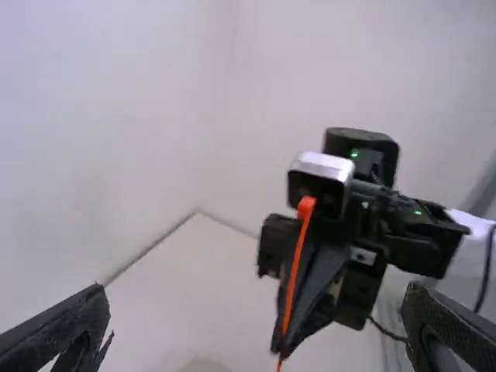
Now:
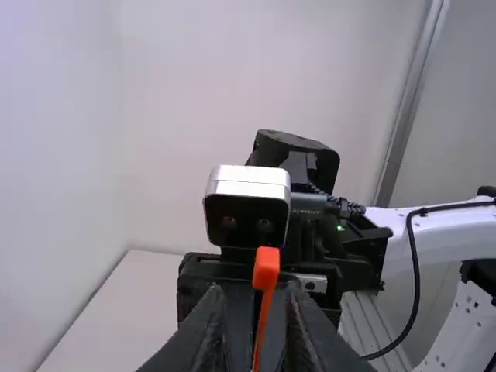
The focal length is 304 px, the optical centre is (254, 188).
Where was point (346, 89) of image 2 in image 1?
[451, 103]
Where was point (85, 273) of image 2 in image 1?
[158, 219]
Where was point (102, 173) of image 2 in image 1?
[193, 135]
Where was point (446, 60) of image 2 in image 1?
out of view
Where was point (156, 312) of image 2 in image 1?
[209, 272]
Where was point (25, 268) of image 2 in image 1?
[119, 198]
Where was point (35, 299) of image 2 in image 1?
[119, 226]
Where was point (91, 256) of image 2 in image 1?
[166, 206]
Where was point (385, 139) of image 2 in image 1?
[482, 164]
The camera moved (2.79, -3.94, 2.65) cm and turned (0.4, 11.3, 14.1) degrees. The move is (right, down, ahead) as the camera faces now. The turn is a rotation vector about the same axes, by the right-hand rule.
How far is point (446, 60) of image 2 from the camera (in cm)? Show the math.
In image 1: out of view, so can't triangulate
Estimated depth ≈ 74.9 cm
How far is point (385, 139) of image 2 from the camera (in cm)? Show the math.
In image 1: (482, 164)
Lens distortion: small
Corrected for the turn = (482, 164) rotated by (-0.4, -11.3, -14.1) degrees = (389, 127)
Parallax in y = 127 - 139 = -12 px
Pixels from centre = 127 - 188 = -61 px
Depth = (focal length · move down - pixels from centre · move ahead) / parallax = (304 · (-3.94) - (-61) · 2.65) / (-12) = (-1197.76 - (-161.65)) / (-12) = -1036.11 / (-12) = 86.3 cm
